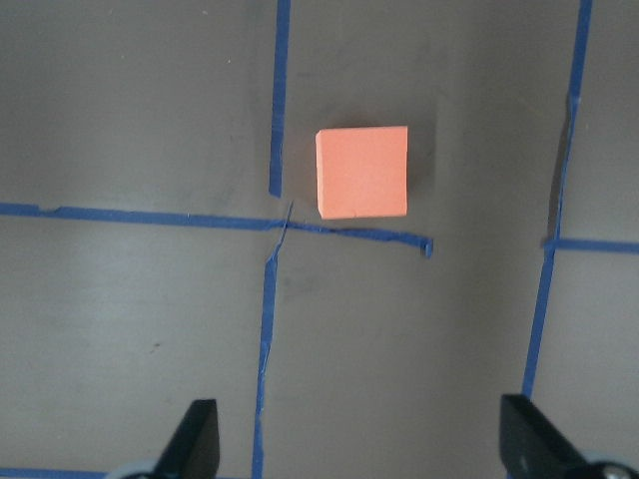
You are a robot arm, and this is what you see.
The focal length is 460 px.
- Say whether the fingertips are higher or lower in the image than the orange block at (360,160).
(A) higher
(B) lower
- (B) lower
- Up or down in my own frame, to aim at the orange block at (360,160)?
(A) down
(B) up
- (B) up
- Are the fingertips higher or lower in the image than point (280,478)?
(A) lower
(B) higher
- (B) higher
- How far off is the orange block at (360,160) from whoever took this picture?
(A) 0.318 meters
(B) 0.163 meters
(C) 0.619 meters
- (A) 0.318 meters
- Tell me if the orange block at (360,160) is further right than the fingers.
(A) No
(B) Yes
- (B) Yes
